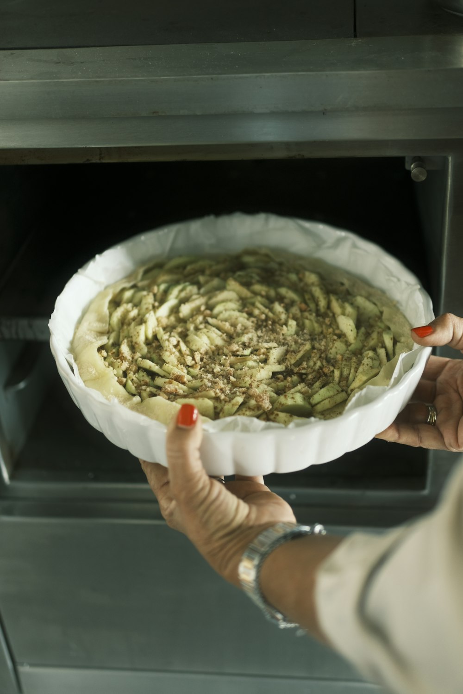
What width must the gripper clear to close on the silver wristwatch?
2.3 inches.
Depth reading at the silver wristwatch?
26.4 inches.
